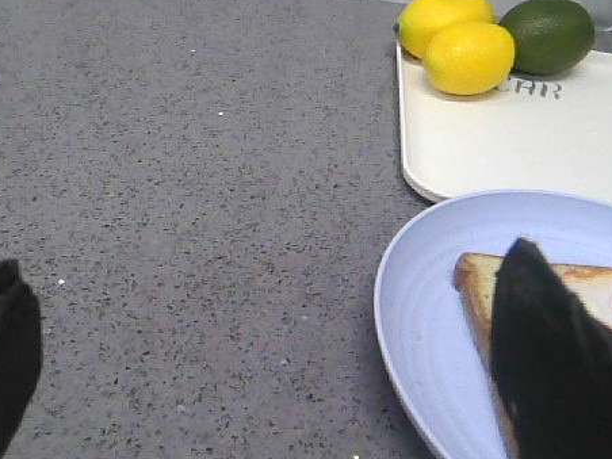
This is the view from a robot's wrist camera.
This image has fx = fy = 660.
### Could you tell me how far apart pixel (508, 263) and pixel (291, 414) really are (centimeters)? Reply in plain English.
A string stretched from pixel (508, 263) to pixel (291, 414) would measure 21.1 cm.

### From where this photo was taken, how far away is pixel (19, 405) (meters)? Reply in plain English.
The estimated depth of pixel (19, 405) from the camera is 0.094 m.

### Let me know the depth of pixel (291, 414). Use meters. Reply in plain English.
Pixel (291, 414) sits 0.298 m from the camera.

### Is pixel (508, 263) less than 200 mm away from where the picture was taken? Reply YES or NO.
YES.

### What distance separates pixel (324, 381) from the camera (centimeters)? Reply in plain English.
Relative to the camera, pixel (324, 381) sits at a depth of 31.4 cm.

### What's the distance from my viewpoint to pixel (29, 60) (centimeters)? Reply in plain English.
Looking through the camera, pixel (29, 60) is about 50.7 cm away.

